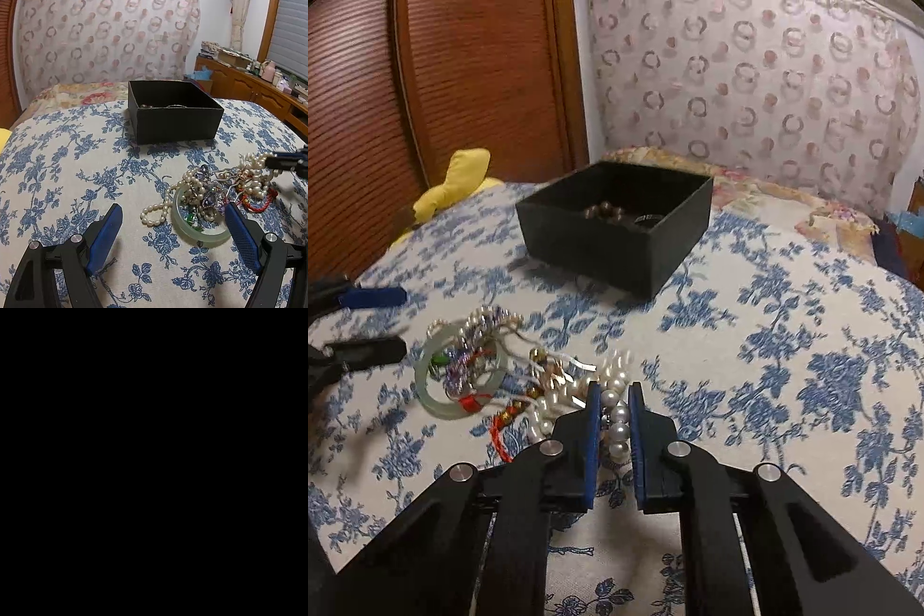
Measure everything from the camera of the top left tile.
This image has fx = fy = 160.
distance the black open box located at (174,109) to the wooden cabinet located at (254,88): 59.3 inches
estimated 3D distance, pixel (42,131) to the patterned curtain located at (106,35): 73.6 inches
depth at the wooden cabinet located at (254,88): 49.3 inches
Distance (pixel (246,280), pixel (258,247)): 3.3 inches
nearer item, the patterned curtain located at (106,35) vs the black open box located at (174,109): the black open box
pixel (173,171) camera distance: 7.7 inches
